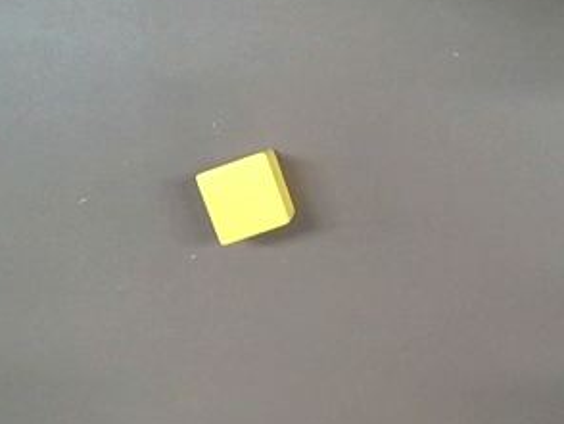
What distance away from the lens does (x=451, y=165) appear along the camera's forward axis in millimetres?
512

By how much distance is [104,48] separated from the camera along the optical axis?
1.736 ft

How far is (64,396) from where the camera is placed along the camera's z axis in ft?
1.870

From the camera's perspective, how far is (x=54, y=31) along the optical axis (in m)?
0.532

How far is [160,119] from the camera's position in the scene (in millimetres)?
532

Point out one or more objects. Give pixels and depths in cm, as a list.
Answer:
- block [246,198]: 48.2 cm

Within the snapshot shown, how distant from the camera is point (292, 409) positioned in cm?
55.0

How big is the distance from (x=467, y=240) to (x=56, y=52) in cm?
31.4

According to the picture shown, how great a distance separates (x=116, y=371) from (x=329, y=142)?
23.5 centimetres

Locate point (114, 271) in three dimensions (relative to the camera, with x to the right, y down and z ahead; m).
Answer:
(-0.123, 0.044, 0.551)

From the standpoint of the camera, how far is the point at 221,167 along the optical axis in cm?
48.3

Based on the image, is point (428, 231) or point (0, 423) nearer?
point (428, 231)

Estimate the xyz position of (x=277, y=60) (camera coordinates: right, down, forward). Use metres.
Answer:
(-0.003, -0.102, 0.516)

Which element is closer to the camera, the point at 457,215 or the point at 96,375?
the point at 457,215

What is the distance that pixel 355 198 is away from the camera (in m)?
0.523

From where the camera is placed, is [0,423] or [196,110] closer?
[196,110]

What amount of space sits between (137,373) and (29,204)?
0.147 metres

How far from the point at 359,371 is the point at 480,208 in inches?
5.81
